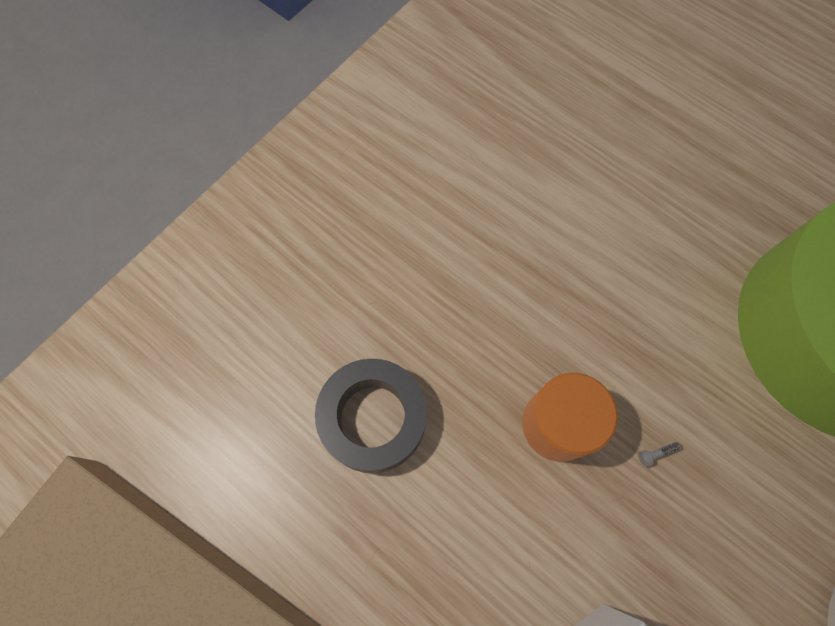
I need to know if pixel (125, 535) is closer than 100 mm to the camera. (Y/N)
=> N.
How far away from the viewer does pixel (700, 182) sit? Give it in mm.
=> 345 mm.
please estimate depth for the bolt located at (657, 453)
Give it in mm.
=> 290 mm.
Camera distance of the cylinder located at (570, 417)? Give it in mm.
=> 265 mm.
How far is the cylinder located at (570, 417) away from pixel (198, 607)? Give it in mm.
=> 174 mm.
